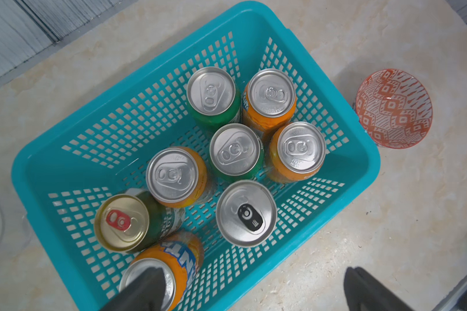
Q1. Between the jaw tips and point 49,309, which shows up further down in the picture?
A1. point 49,309

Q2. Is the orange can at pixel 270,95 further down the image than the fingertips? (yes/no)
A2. no

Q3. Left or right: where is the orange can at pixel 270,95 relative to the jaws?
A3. right

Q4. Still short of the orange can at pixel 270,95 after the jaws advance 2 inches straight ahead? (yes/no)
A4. yes

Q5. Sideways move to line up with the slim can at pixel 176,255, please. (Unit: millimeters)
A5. 74 millimeters left

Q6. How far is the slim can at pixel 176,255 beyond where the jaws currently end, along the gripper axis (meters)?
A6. roughly 0.078 meters

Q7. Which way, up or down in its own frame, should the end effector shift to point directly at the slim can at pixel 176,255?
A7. down

